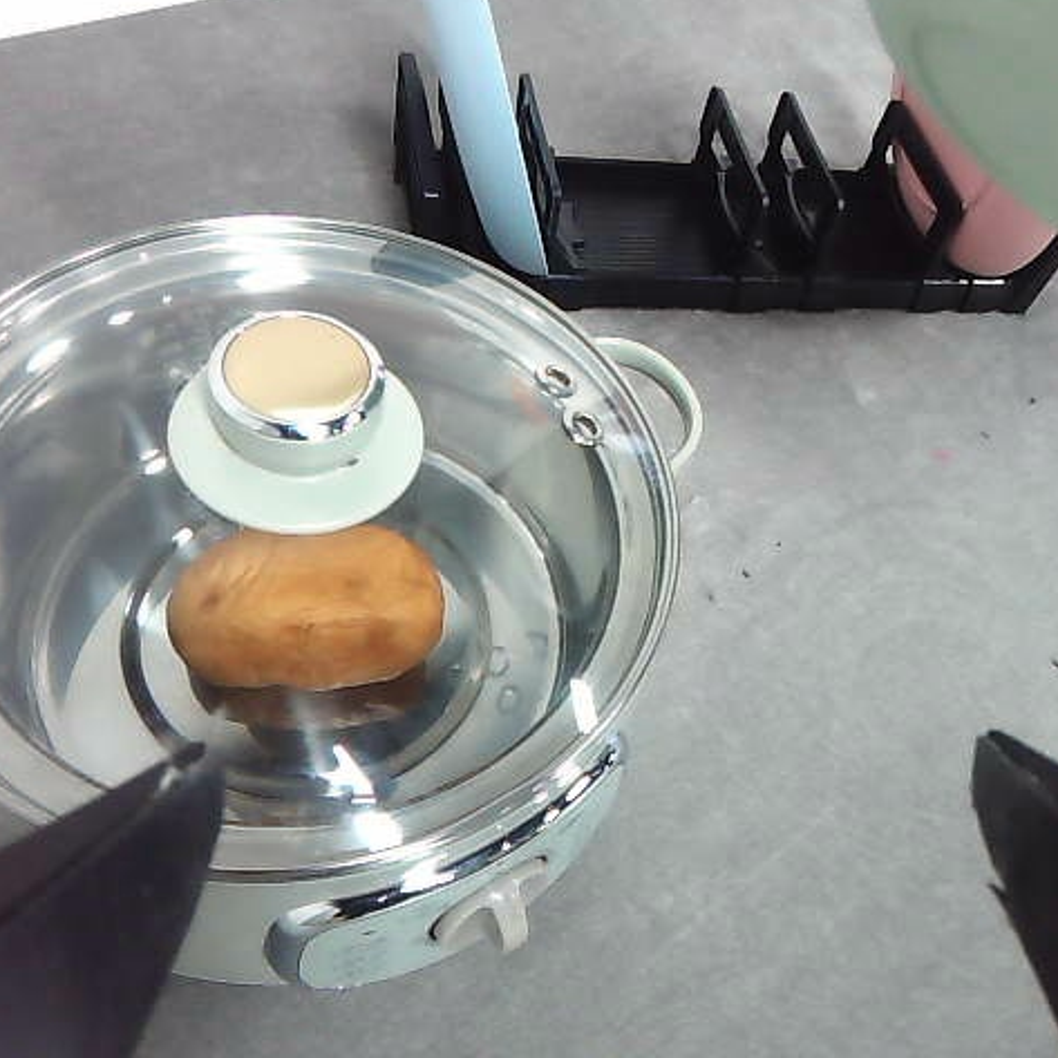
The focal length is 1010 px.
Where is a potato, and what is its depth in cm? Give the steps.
Pixel: (338, 609)
Edge pixels: (168, 614), (443, 603)
Size in the image = √((443 - 168)² + (614 - 603)²) = 275 px
True size ≈ 9.2 cm
Depth = focal length · true size / size in the image = 1010 · 9.2 / 275 = 33.8 cm
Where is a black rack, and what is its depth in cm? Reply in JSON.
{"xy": [710, 231], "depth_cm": 65.3}
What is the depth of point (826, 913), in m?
0.42
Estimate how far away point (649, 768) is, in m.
0.44
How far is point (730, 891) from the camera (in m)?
0.42
